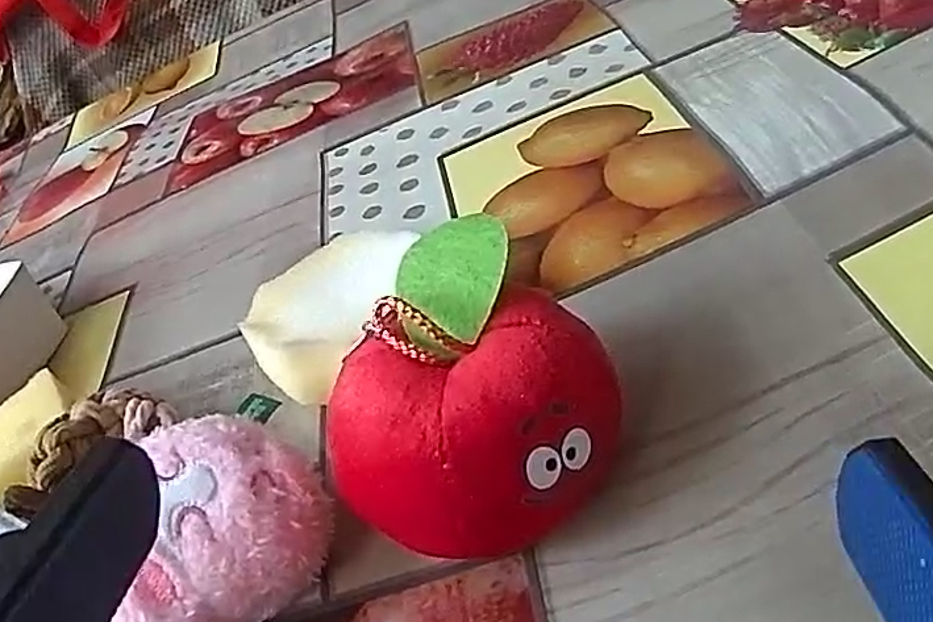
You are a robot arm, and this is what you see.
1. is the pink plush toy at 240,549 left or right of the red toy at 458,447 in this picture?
left
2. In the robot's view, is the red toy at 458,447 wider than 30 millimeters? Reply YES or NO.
YES
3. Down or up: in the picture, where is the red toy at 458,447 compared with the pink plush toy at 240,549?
up
